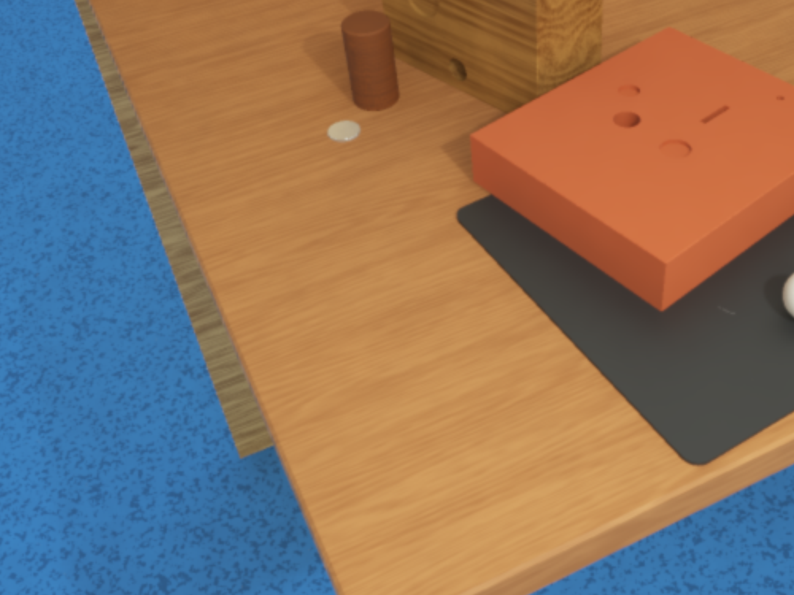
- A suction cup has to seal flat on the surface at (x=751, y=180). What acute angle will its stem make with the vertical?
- 0°
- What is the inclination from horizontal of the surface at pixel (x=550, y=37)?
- 90°
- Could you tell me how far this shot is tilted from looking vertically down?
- 45°
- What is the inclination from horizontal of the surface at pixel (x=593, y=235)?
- 90°
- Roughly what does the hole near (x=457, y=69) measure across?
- 2 centimeters
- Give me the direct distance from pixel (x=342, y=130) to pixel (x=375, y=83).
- 4 centimeters
